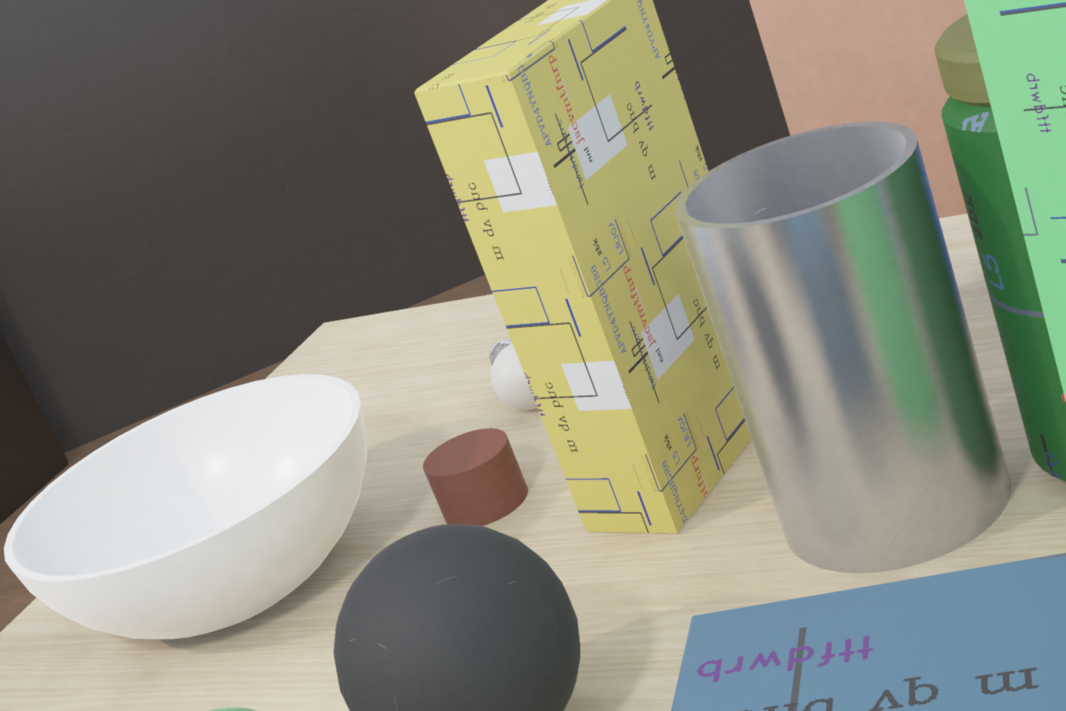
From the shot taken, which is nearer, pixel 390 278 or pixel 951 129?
pixel 951 129

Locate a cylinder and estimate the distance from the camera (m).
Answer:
(475, 477), 0.572 m

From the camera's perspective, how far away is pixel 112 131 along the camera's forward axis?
3561mm

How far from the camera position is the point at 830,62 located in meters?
1.931

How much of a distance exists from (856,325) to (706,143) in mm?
3493

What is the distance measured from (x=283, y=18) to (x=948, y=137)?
326.7 cm

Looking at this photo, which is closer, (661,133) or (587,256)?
(587,256)

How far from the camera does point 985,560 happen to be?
0.454m

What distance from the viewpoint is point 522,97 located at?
0.472 meters

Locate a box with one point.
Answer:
(595, 251)

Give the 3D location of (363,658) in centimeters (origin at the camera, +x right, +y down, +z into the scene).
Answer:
(-4.3, 7.8, 42.0)

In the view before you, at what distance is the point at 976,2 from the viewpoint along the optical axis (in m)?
0.333

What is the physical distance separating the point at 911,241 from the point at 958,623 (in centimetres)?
13.7

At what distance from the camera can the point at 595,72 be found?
0.502 m

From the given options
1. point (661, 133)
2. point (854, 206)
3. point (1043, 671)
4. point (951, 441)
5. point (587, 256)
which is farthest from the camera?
point (661, 133)

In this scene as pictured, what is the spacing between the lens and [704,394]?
1.780 feet

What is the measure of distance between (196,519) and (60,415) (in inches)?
127.00

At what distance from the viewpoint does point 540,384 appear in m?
0.524

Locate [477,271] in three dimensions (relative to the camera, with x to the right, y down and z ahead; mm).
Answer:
(-130, -197, 3846)
